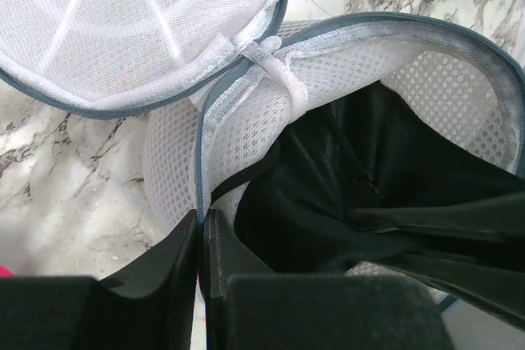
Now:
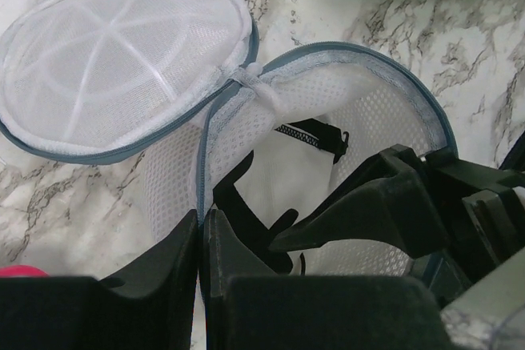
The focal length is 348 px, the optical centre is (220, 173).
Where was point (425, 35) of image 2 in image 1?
[426, 2]
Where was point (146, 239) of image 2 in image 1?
[127, 218]
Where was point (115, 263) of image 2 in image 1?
[89, 247]
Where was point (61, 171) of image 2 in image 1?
[17, 135]
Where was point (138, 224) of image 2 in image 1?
[117, 201]
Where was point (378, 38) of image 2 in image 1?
out of view
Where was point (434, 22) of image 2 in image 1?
out of view
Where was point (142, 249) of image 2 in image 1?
[120, 230]
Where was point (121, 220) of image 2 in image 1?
[96, 197]
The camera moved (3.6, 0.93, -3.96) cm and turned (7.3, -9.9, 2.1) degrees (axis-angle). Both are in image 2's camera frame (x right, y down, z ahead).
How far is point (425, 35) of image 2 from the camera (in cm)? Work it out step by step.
Match in image 1: (426, 2)
Lens distortion: small
With the camera's turn undone = (426, 2) rotated by (-7.3, 9.9, -2.1) degrees = (495, 28)
Shift in x = 495 - 425 = 70 px
Pixels from centre = 495 - 220 = 275 px
Depth = (focal length · move right - pixels from centre · move ahead) / shift = (348 · 3.6 - 275 · (-3.96)) / 70 = (1252.8 - (-1089)) / 70 = 2341.8 / 70 = 33.5 cm
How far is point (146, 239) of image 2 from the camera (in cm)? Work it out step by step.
Match in image 1: (127, 218)
Lens distortion: small
With the camera's turn undone = (127, 218) rotated by (-7.3, 9.9, -2.1) degrees = (190, 264)
Shift in x = 190 - 146 = 44 px
Pixels from centre = 190 - 220 = -30 px
Depth = (focal length · move right - pixels from centre · move ahead) / shift = (348 · 3.6 - (-30) · (-3.96)) / 44 = (1252.8 - 118.8) / 44 = 1134 / 44 = 25.8 cm
